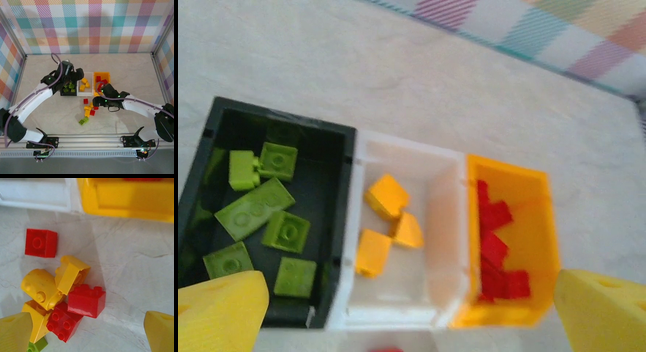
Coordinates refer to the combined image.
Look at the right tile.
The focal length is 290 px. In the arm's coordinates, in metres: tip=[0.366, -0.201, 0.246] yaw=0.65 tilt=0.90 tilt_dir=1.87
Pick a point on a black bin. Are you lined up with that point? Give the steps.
Black bin: at (280, 117)
Spot straight below the gripper: (330, 288)
Error right in the image ≈ -0.056 m
Error up in the image ≈ 0.138 m
Image right, in the arm's axes = (cos(yaw), sin(yaw)) = (cos(0.65), sin(0.65)) = (0.796, 0.605)
Image up, in the arm's axes = (-sin(yaw), cos(yaw)) = (-0.605, 0.796)
Move = error right × image right + error up × image up = -0.056 × (0.796, 0.605) + 0.138 × (-0.605, 0.796) = (-0.128, 0.076) m
Goal = tip + move = (0.366, -0.201) + (-0.128, 0.076) = (0.238, -0.125) m
Distance to move = √((-0.128)² + 0.076²) = 0.149 m
Lined up (within 0.02 m)? 0.149 ≥ 0.02, so no
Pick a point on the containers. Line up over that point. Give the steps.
Containers: at (397, 317)
Spot straight below the gripper: (330, 288)
Error right in the image ≈ 0.071 m
Error up in the image ≈ -0.026 m
Image right, in the arm's axes = (cos(yaw), sin(yaw)) = (cos(0.65), sin(0.65)) = (0.796, 0.605)
Image up, in the arm's axes = (-sin(yaw), cos(yaw)) = (-0.605, 0.796)
Move = error right × image right + error up × image up = 0.071 × (0.796, 0.605) + (-0.026) × (-0.605, 0.796) = (0.072, 0.022) m
Goal = tip + move = (0.366, -0.201) + (0.072, 0.022) = (0.438, -0.179) m
Distance to move = √(0.072² + 0.022²) = 0.075 m
Lined up before the move (within 0.02 m)? 0.075 ≥ 0.02, so no
